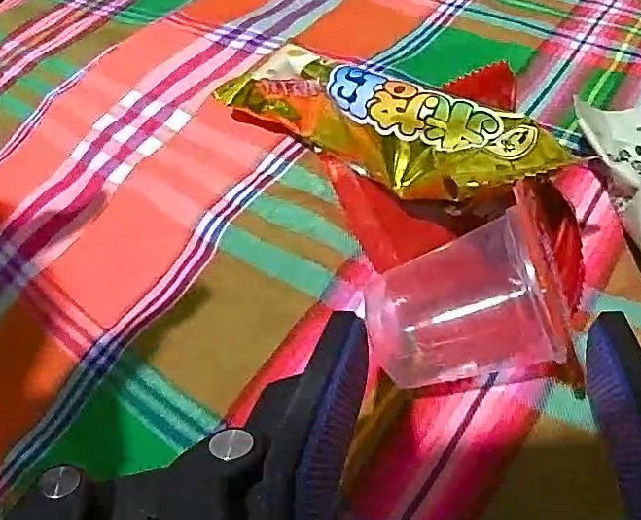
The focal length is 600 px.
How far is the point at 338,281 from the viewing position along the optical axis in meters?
0.169

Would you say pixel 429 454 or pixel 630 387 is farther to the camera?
pixel 429 454

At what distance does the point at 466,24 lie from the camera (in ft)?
0.775

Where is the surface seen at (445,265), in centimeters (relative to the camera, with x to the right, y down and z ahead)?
(2.7, 0.1, 12.6)

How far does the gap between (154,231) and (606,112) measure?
0.158m

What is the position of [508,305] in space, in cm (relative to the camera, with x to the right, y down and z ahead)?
(3.5, 0.9, 10.9)

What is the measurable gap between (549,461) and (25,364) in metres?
0.156

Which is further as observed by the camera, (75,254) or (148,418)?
(75,254)

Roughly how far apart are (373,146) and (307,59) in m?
0.042

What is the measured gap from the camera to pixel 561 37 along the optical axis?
0.221 metres

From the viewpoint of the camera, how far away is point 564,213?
14.9cm

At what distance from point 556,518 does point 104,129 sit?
0.217m

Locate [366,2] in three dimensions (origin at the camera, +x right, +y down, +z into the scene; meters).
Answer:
(0.018, -0.118, 0.259)

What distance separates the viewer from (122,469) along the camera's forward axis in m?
0.149

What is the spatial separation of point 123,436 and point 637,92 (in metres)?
0.206

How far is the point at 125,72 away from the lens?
262 millimetres

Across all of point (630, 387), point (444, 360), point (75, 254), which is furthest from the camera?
point (75, 254)

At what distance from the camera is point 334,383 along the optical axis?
10.2cm

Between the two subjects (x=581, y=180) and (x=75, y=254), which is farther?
(x=75, y=254)

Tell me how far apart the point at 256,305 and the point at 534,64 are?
0.463 ft

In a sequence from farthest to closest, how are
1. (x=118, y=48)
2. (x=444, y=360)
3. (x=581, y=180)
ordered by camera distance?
1. (x=118, y=48)
2. (x=581, y=180)
3. (x=444, y=360)

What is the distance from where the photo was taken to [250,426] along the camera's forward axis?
0.310 feet

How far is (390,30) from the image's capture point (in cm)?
24.2
